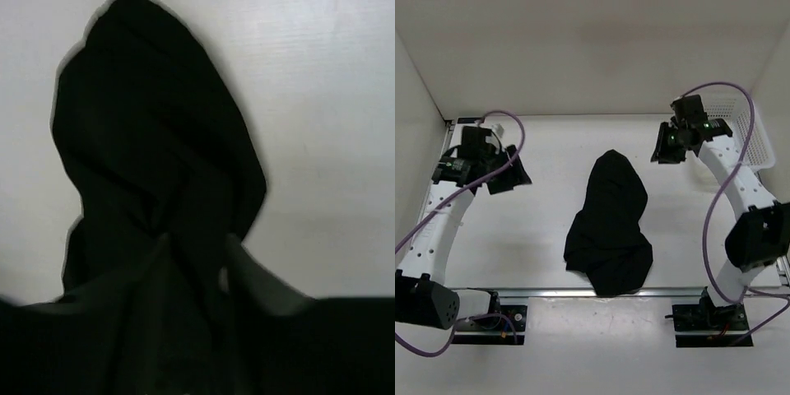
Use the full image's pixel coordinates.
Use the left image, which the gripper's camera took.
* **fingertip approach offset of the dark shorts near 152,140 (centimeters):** 15.8
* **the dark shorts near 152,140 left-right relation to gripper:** left
